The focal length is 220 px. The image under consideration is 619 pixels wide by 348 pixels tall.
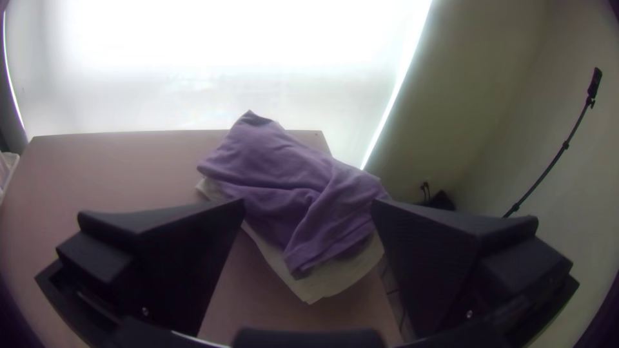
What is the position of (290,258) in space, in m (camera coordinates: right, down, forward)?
(-0.024, 0.134, 0.245)

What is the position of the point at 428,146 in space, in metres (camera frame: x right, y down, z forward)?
(0.624, -0.006, 1.052)

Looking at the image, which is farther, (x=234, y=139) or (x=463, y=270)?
(x=234, y=139)

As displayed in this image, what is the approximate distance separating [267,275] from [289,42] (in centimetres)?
58.3

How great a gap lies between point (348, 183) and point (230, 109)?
20.95 inches

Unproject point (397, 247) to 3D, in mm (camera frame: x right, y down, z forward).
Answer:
(36, 42, 81)

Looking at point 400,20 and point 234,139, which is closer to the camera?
point 234,139

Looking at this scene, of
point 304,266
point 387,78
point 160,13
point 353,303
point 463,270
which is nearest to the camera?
point 463,270

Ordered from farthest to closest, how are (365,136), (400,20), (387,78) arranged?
(365,136) → (387,78) → (400,20)

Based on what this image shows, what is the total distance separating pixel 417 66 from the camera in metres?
0.714

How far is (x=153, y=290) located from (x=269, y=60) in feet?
2.124

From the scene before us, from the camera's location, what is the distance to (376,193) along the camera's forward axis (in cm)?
28.9

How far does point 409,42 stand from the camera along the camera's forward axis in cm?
64.4

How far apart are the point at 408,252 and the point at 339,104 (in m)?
0.722

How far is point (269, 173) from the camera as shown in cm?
30.8

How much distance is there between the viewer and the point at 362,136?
2.959 feet

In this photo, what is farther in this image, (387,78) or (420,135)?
(420,135)

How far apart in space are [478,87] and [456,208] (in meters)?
1.019

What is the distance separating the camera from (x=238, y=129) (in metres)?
0.358

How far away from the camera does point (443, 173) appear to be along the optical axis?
129.4cm

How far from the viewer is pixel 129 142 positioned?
46.1 centimetres

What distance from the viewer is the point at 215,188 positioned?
1.107 feet

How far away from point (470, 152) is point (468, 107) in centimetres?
45.7
